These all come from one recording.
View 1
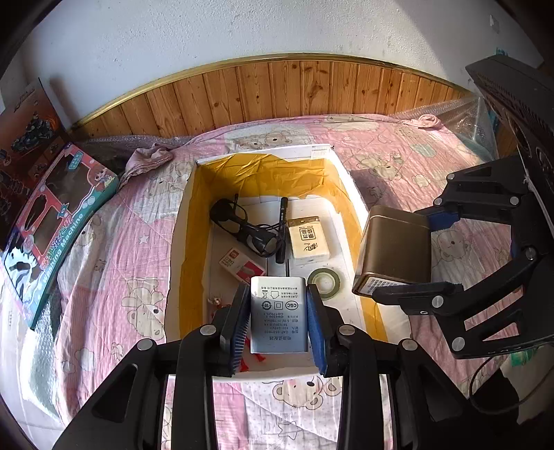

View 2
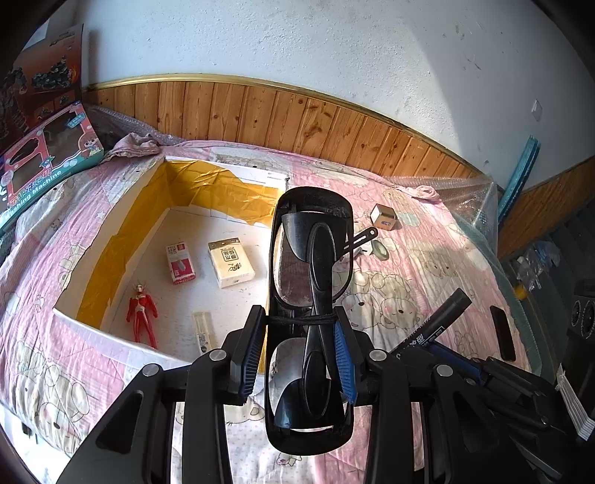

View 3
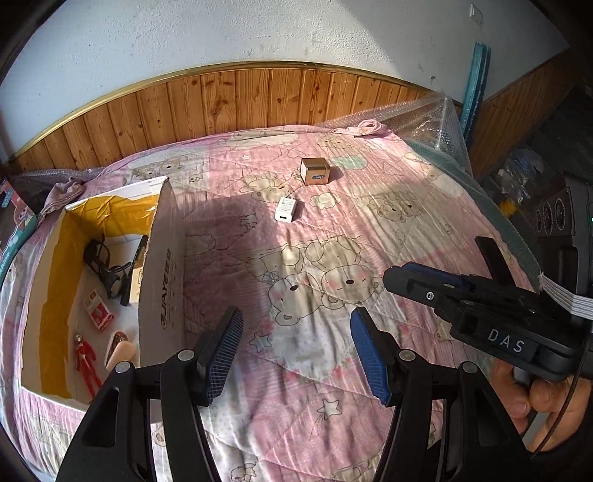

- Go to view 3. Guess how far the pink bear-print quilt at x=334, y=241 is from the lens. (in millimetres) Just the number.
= 388
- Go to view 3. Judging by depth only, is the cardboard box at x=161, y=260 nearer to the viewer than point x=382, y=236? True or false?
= true
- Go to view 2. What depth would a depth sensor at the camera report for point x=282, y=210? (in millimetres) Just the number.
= 124
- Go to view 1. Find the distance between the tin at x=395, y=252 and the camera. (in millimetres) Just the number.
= 115
